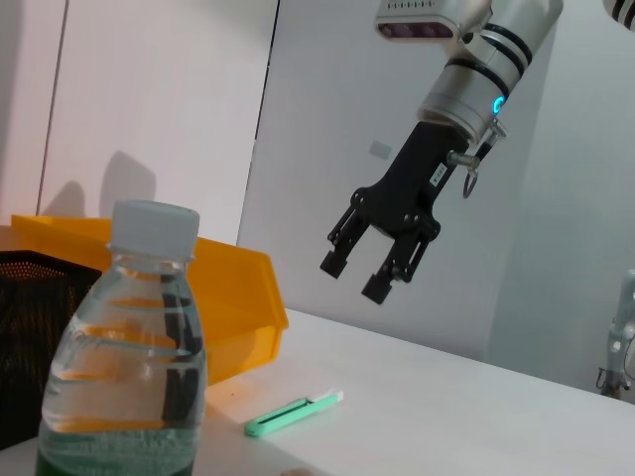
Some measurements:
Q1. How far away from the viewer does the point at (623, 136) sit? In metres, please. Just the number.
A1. 2.32

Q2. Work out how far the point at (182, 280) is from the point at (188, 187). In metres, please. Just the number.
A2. 0.57

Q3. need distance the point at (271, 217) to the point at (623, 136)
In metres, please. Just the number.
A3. 1.91

